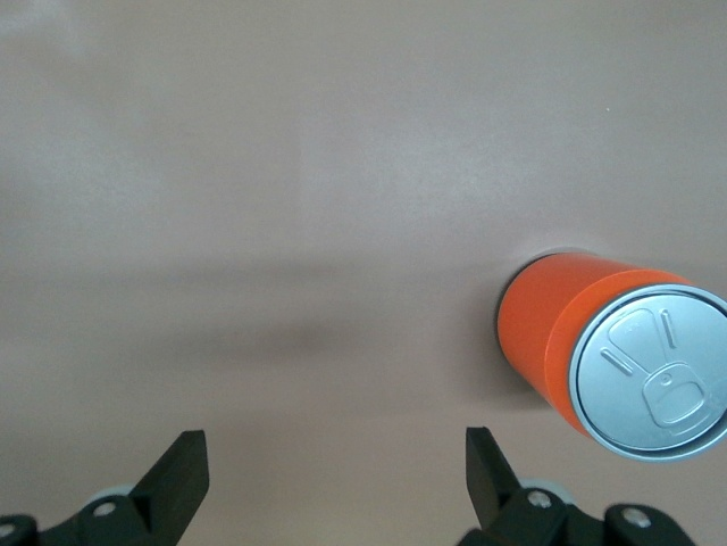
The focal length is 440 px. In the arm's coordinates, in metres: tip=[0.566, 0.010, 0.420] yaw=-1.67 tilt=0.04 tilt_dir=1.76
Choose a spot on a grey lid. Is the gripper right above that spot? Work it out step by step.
Grey lid: pixel (648, 380)
Going straight down, the gripper lands at: (367, 279)
Gap right in the picture ≈ 0.253 m
Gap up in the picture ≈ -0.063 m
Picture right, in the arm's axes = (cos(yaw), sin(yaw)) = (cos(-1.67), sin(-1.67)) = (-0.099, -0.995)
Picture up, in the arm's axes = (-sin(yaw), cos(yaw)) = (0.995, -0.099)
Move = gap right · picture right + gap up · picture up = 0.253 · (-0.099, -0.995) + (-0.063) · (0.995, -0.099) = (-0.088, -0.245) m
New position = tip + move = (0.566, 0.010) + (-0.088, -0.245) = (0.478, -0.235) m
Length of the move = √((-0.088)² + (-0.245)²) = 0.260 m
Lined up (within 0.02 m)? 0.260 ≥ 0.02, so no
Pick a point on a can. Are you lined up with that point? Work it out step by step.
Can: pixel (619, 344)
Going straight down, the gripper lands at: (367, 279)
Gap right in the picture ≈ 0.225 m
Gap up in the picture ≈ -0.031 m
Picture right, in the arm's axes = (cos(yaw), sin(yaw)) = (cos(-1.67), sin(-1.67)) = (-0.099, -0.995)
Picture up, in the arm's axes = (-sin(yaw), cos(yaw)) = (0.995, -0.099)
Move = gap right · picture right + gap up · picture up = 0.225 · (-0.099, -0.995) + (-0.031) · (0.995, -0.099) = (-0.053, -0.221) m
New position = tip + move = (0.566, 0.010) + (-0.053, -0.221) = (0.513, -0.211) m
Length of the move = √((-0.053)² + (-0.221)²) = 0.227 m
Lined up (within 0.02 m)? 0.227 ≥ 0.02, so no
